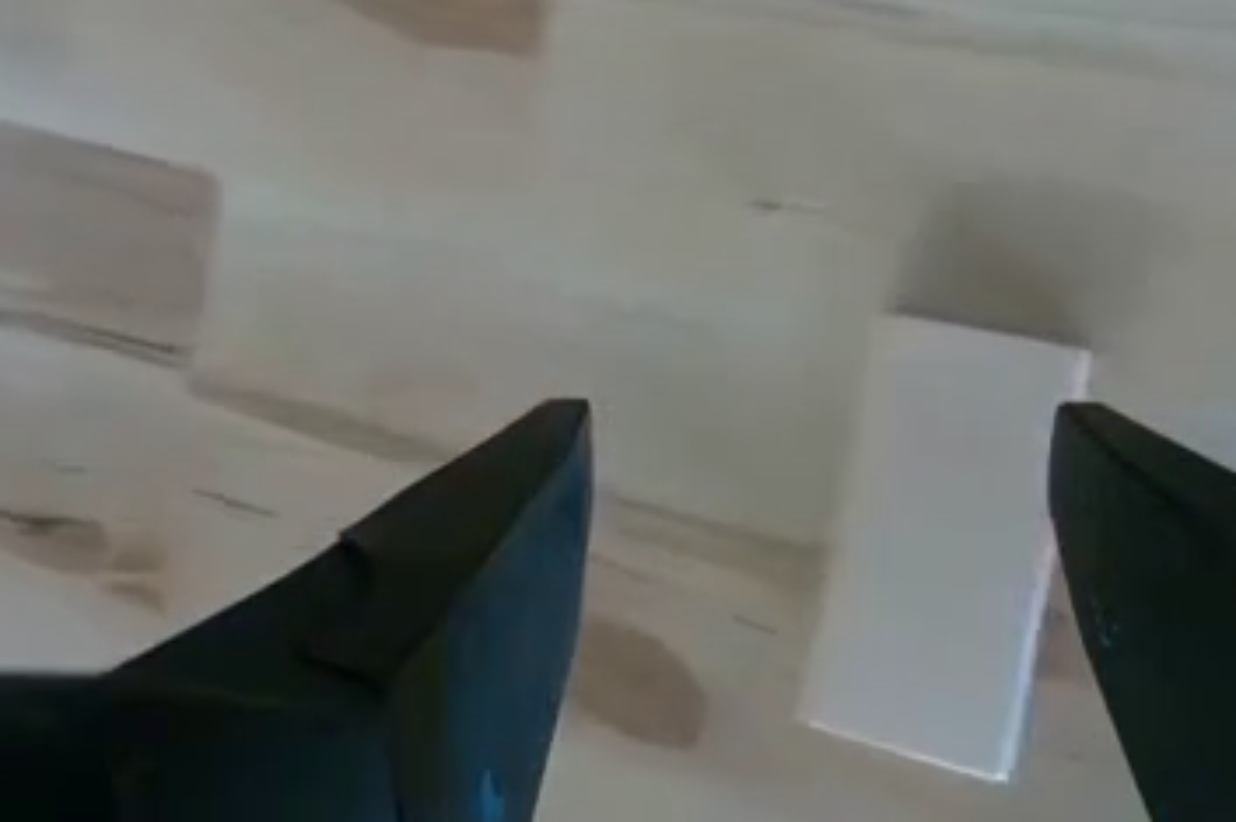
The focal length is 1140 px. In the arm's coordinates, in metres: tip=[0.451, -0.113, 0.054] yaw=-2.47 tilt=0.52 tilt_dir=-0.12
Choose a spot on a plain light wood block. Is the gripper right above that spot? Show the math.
Plain light wood block: pixel (943, 550)
Going straight down, the gripper lands at: (949, 405)
Offset right in the image ~ -0.001 m
Offset up in the image ~ -0.019 m
Image right, in the arm's axes = (cos(yaw), sin(yaw)) = (cos(-2.47), sin(-2.47)) = (-0.783, -0.622)
Image up, in the arm's axes = (-sin(yaw), cos(yaw)) = (0.622, -0.783)
Move = offset right * image right + offset up * image up = -0.001 * (-0.783, -0.622) + (-0.019) * (0.622, -0.783) = (-0.011, 0.015) m
Goal = tip + move = (0.451, -0.113) + (-0.011, 0.015) = (0.440, -0.098) m
Distance to move = sqrt((-0.011)**2 + 0.015**2) = 0.019 m
Lined up (within 0.02 m)? 0.019 < 0.02, so yes
